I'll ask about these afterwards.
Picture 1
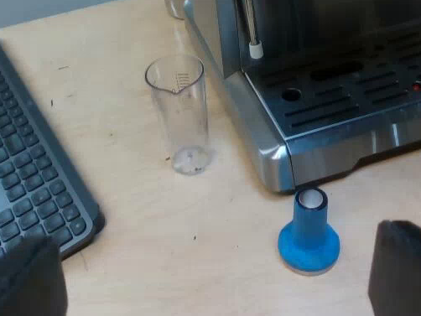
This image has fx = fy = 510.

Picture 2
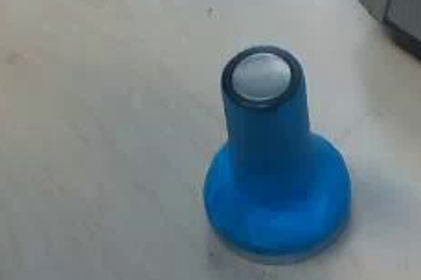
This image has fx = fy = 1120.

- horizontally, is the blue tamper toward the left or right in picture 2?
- Right.
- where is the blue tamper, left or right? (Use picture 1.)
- Right.
